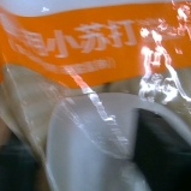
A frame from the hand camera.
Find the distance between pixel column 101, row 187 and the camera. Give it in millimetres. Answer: ~95 millimetres.
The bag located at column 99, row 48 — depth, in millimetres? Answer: ~104 millimetres.
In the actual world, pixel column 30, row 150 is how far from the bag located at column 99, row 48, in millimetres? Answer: ~48 millimetres.
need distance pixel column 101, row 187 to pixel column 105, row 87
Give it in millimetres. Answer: ~38 millimetres.
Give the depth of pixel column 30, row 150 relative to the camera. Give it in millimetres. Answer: ~82 millimetres.
